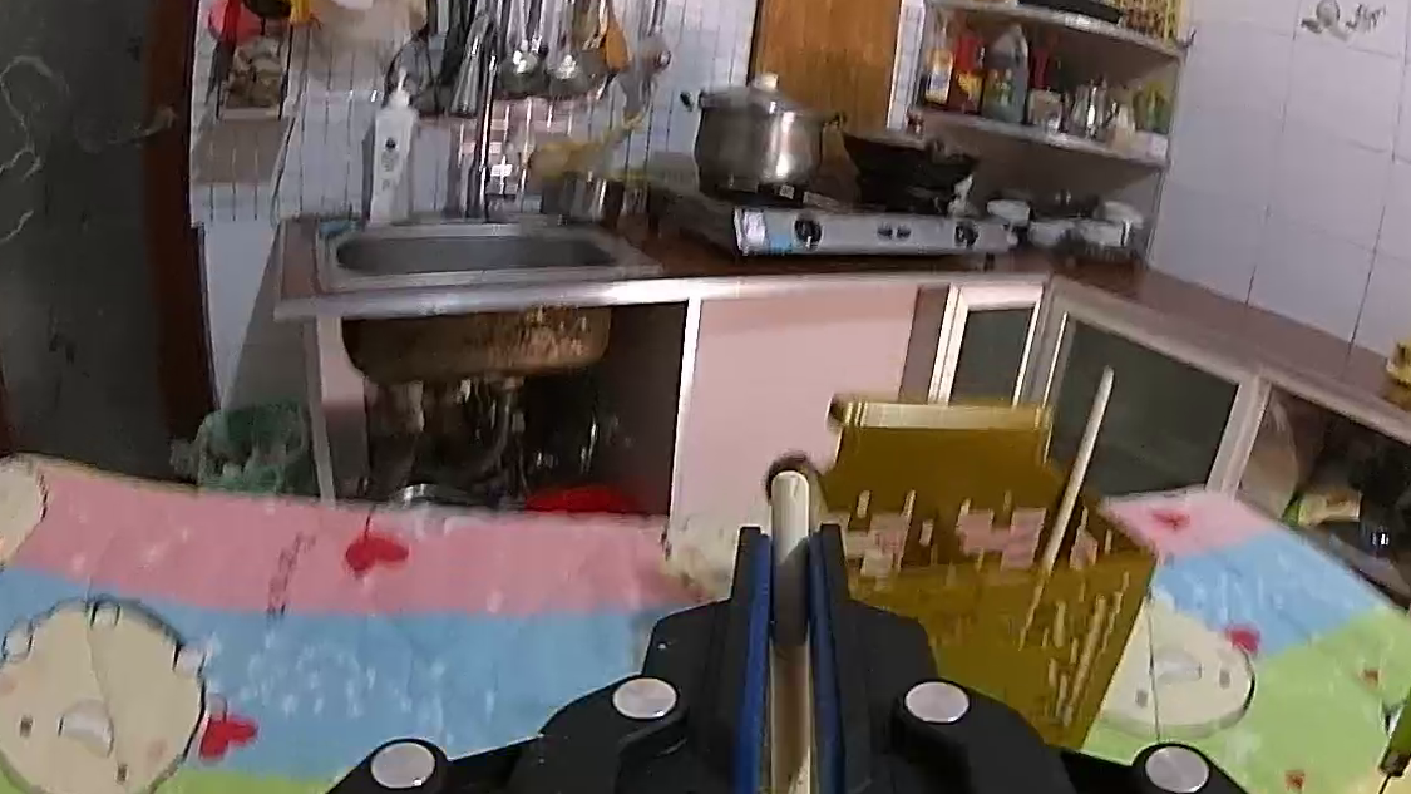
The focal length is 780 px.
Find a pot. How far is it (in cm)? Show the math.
Position in the image: (763, 152)
Endpoints: (696, 134), (822, 131)
Size in pixels = √((822 − 696)² + (134 − 131)²) = 126 px
True size ≈ 23.7 cm
Distance from the camera = focal length × true size / size in pixels = 780 × 23.7 / 126 = 146.7 cm
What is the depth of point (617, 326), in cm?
137.5
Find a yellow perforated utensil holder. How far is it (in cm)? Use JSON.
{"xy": [977, 590], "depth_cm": 27.5}
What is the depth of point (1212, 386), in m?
1.391
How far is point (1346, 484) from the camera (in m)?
1.310
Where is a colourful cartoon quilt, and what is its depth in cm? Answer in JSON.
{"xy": [162, 690], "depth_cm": 25.8}
